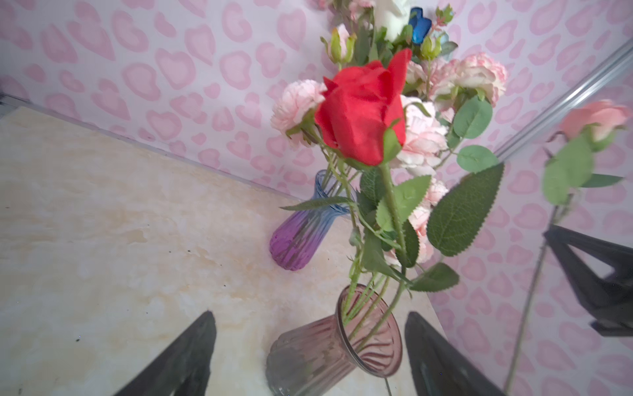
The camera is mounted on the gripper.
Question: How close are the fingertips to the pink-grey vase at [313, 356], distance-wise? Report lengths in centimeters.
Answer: 25.1

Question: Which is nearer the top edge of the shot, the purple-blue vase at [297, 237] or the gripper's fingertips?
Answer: the purple-blue vase at [297, 237]

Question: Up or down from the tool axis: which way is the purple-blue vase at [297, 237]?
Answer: down

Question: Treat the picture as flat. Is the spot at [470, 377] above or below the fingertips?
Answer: below

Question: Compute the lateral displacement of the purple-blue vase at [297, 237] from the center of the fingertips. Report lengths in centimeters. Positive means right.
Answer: -1.8

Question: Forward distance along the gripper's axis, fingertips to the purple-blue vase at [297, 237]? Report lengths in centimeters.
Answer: 33.1

